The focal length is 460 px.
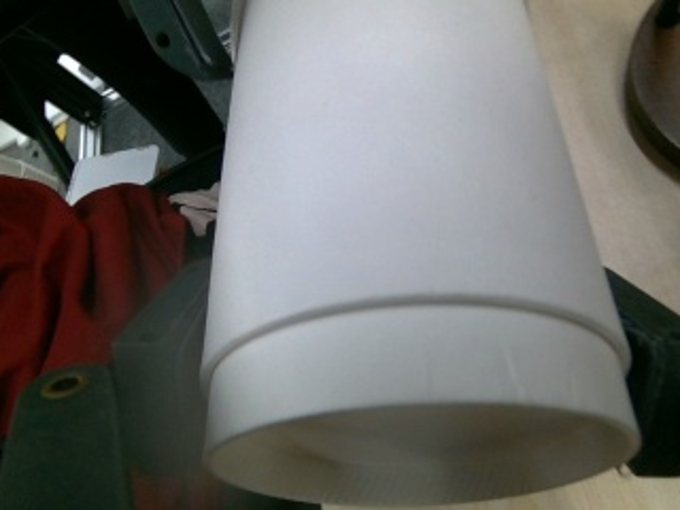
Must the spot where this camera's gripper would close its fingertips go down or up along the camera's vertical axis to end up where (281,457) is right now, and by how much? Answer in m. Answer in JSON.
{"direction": "down", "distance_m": 0.028}

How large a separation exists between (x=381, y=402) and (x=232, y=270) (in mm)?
29

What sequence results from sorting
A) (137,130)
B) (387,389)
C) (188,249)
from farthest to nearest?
(137,130) > (188,249) > (387,389)

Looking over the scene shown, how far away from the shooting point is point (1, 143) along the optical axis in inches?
61.64

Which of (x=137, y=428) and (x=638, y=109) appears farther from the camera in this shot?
(x=638, y=109)

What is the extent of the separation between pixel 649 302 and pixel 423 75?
52 millimetres

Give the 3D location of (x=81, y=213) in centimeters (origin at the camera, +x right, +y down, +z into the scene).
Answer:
(-18.4, -3.0, 33.2)

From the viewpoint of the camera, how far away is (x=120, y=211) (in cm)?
32.5

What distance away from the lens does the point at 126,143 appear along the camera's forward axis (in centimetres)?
134.6

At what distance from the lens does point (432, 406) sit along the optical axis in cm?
4.9

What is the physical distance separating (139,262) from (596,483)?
26.4 centimetres

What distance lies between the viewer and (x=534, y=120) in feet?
0.230

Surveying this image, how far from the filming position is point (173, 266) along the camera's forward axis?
304 mm

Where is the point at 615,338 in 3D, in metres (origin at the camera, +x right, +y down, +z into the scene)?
(0.037, 0.011, 0.061)

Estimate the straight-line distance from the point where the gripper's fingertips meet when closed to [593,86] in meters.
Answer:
0.141

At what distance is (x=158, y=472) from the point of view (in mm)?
69

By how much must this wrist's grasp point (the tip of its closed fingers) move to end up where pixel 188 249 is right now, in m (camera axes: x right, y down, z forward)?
(-0.115, -0.010, 0.205)

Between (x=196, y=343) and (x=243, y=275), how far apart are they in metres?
0.017

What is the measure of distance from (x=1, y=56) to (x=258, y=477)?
1.500 m

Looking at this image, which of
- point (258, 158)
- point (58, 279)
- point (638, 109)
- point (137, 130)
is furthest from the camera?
point (137, 130)

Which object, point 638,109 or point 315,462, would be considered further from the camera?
point 638,109

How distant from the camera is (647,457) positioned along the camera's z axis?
0.227 feet

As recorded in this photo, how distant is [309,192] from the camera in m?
0.062

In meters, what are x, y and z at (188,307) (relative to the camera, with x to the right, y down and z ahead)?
(-0.025, 0.009, 0.076)

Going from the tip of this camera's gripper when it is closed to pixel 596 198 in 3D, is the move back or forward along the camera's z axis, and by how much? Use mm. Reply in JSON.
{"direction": "forward", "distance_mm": 60}

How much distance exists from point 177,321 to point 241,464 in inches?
0.97

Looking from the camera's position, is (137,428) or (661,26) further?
(661,26)
